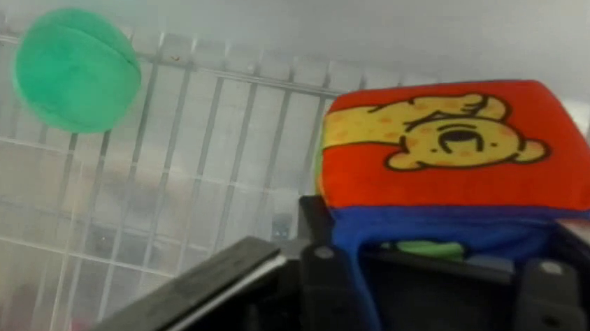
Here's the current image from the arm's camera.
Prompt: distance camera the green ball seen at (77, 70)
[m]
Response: 0.24 metres

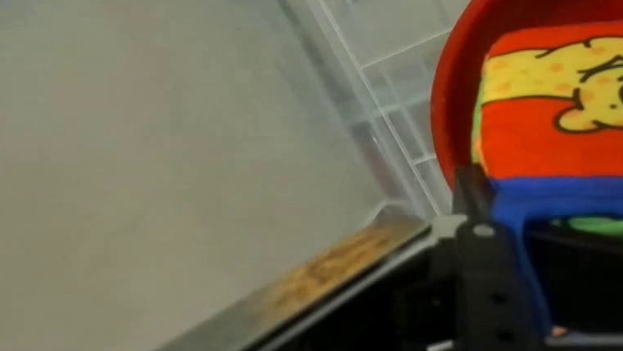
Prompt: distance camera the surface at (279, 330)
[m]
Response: 0.09 metres

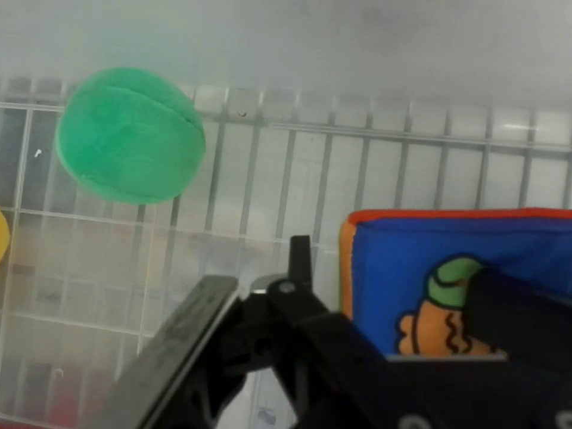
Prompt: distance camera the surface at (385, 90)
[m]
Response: 0.21 metres

